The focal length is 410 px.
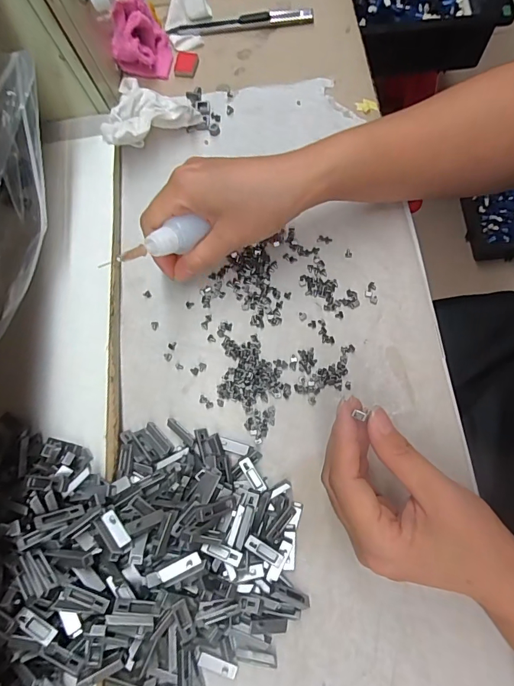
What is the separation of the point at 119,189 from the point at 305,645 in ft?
1.13

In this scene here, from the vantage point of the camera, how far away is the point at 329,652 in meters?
0.23

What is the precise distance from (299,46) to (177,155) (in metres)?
0.16

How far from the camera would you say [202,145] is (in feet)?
1.17

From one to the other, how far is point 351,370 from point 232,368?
0.272 feet

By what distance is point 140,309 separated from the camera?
0.32 metres

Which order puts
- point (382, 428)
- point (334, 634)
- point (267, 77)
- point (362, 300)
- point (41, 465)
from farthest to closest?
point (267, 77), point (362, 300), point (41, 465), point (334, 634), point (382, 428)

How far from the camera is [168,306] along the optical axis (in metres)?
0.32

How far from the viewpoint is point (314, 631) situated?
236mm

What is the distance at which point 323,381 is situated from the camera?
0.921 feet

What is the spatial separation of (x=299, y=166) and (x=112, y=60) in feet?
0.80

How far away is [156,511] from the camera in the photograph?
24.7 cm

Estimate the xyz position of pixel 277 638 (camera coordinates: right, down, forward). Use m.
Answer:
(0.012, 0.173, 0.238)

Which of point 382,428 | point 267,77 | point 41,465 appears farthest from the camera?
point 267,77

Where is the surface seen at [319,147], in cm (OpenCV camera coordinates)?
(4.0, -12.2, 25.7)

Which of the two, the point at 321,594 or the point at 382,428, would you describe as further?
the point at 321,594

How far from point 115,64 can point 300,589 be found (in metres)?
0.44

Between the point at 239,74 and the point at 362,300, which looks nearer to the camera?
the point at 362,300

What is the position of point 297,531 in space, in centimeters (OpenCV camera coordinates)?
(2.6, 11.8, 25.6)

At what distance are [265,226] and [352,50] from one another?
227mm

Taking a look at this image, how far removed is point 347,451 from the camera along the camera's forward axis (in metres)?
0.20

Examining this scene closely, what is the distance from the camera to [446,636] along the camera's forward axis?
0.740ft
